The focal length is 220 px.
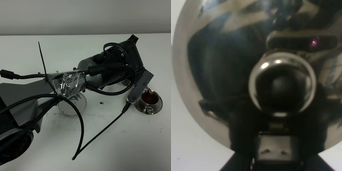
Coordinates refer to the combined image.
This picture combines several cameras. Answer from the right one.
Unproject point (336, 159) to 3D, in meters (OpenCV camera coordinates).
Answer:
(0.127, 0.118, 0.342)

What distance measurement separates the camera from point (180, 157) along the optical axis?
40.7 cm

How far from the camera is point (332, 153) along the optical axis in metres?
0.336

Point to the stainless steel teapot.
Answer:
(225, 71)

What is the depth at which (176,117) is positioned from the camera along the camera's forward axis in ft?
1.347

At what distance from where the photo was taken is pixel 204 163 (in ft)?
1.410

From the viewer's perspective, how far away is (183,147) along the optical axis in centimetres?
41.2

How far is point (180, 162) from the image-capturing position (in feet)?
1.334

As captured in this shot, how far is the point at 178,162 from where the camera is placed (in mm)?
405

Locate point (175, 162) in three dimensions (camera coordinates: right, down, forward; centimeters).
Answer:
(-14.6, 13.9, 40.2)

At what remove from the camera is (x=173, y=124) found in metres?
0.407
